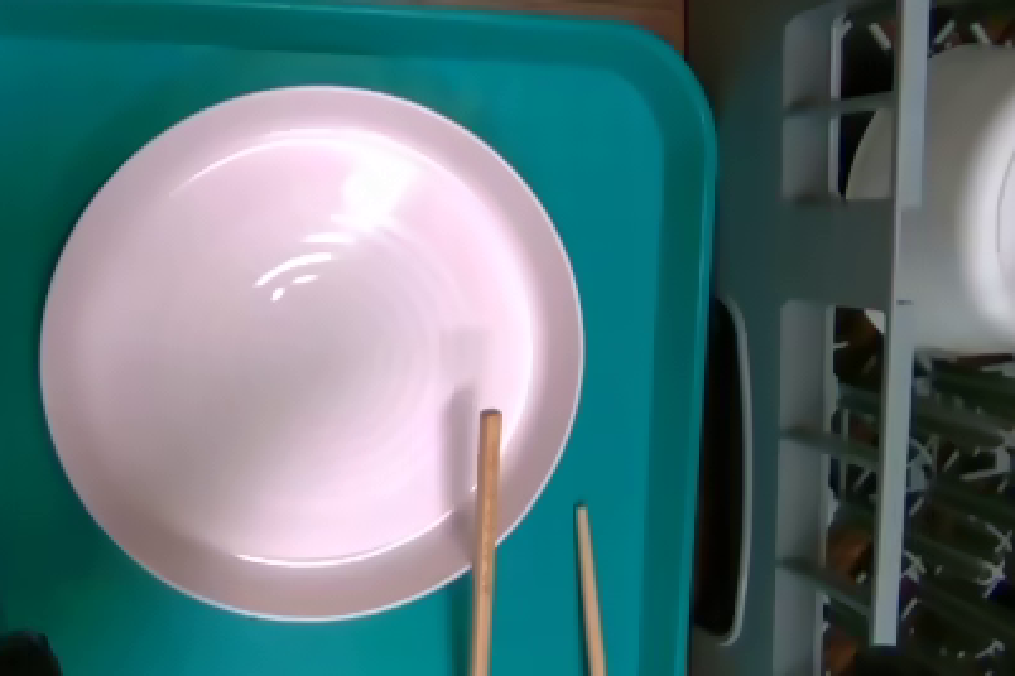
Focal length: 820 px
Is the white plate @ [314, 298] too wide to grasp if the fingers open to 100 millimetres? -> yes
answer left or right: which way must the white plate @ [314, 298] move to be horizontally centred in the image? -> right
